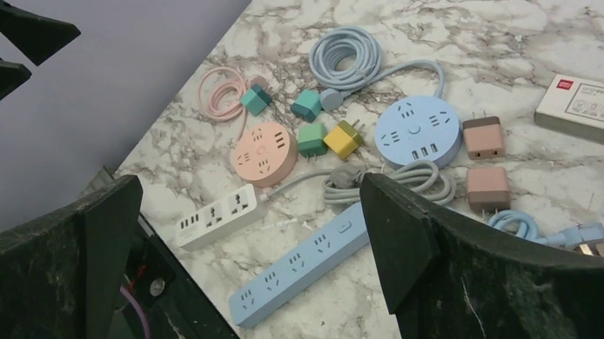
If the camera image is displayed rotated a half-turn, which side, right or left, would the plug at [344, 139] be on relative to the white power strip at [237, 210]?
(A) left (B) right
(A) left
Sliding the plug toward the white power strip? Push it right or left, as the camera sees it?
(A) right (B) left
(B) left
